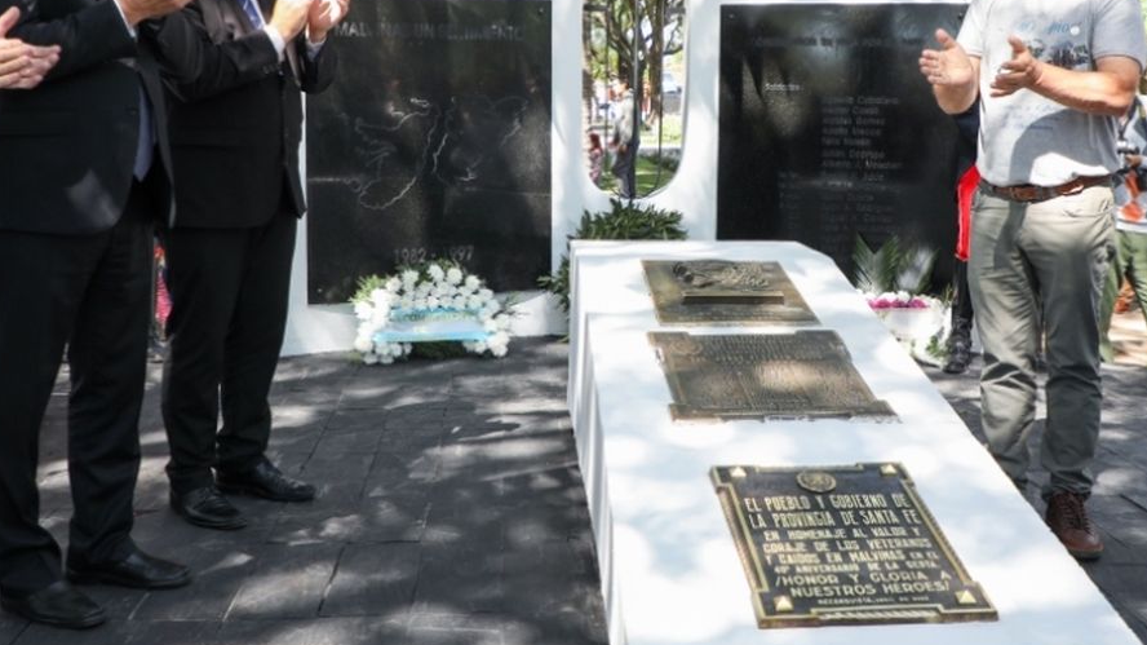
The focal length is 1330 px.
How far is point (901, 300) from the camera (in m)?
7.203
